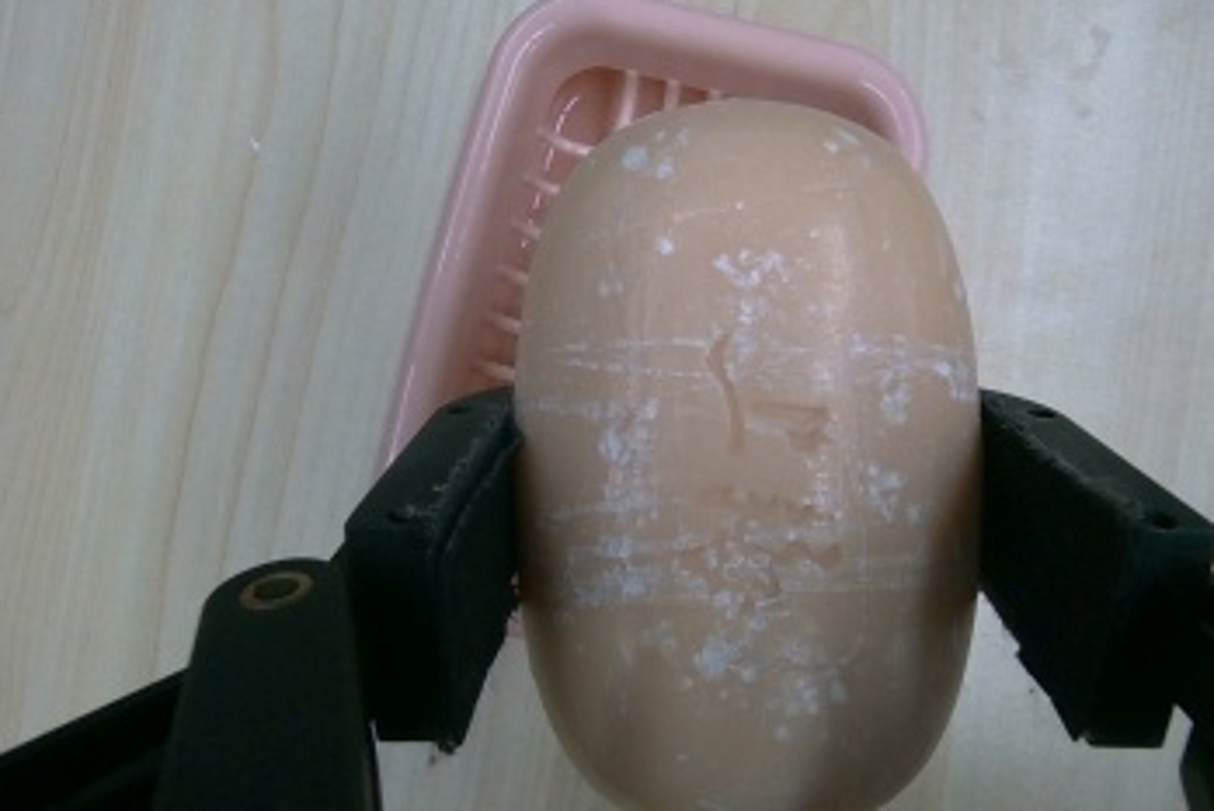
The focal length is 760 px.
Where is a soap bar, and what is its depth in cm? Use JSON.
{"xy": [749, 471], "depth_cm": 7.5}
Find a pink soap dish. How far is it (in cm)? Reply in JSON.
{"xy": [607, 57], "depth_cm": 14.8}
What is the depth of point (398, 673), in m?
0.069
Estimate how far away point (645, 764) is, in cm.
7.6
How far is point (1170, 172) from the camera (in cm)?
16.9
